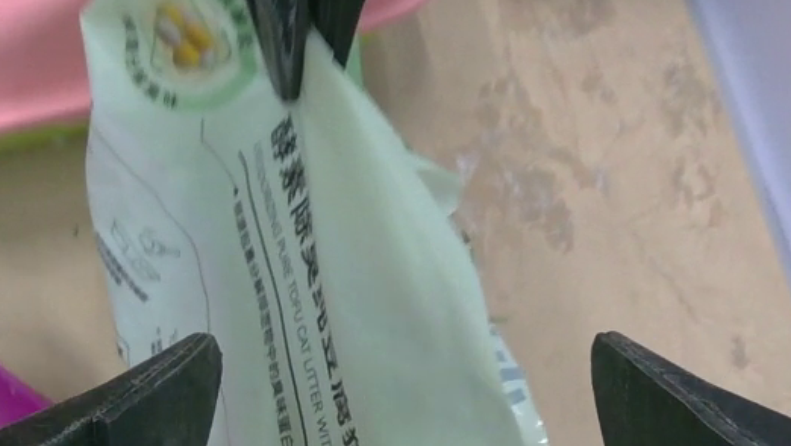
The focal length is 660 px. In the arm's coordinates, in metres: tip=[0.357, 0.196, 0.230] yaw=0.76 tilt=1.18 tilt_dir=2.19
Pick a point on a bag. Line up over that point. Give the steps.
Bag: at (279, 240)
Spot straight below the gripper: (385, 353)
Gap right in the picture ≈ -0.024 m
Gap up in the picture ≈ 0.034 m
Picture right, in the arm's axes = (cos(yaw), sin(yaw)) = (cos(0.76), sin(0.76)) = (0.725, 0.689)
Picture up, in the arm's axes = (-sin(yaw), cos(yaw)) = (-0.689, 0.725)
Move = gap right * picture right + gap up * picture up = -0.024 * (0.725, 0.689) + 0.034 * (-0.689, 0.725) = (-0.041, 0.008) m
Goal = tip + move = (0.357, 0.196) + (-0.041, 0.008) = (0.316, 0.204) m
Length of the move = sqrt((-0.041)^2 + 0.008^2) = 0.042 m
Lined up before moving (within 0.02 m)? 0.042 >= 0.02, so no
